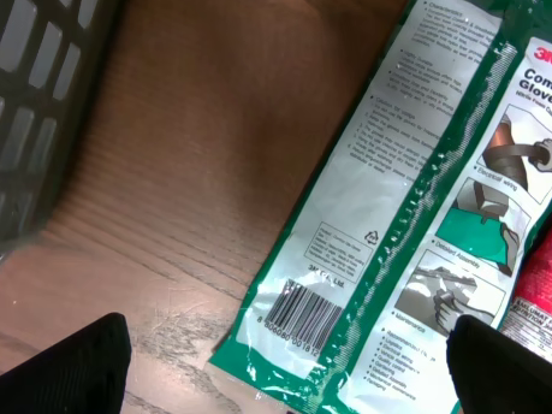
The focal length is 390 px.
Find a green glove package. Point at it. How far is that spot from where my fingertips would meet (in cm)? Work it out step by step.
Where the fingertips would meet: pixel (282, 336), depth ≈ 9.5 cm
Green glove package: pixel (506, 65), depth ≈ 22.5 cm
Ahead = object depth - fingertip depth = 22.5 - 9.5 = 13.0 cm
Right of the fingertips ≈ 12.9 cm
Down from the fingertips ≈ -11.1 cm
Total distance = √(ahead² + right² + down²) = √(13.0² + 12.9² + (-11.1)²) = 21.4 cm
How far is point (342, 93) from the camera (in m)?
0.241
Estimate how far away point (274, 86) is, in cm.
24.0
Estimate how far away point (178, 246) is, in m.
0.236
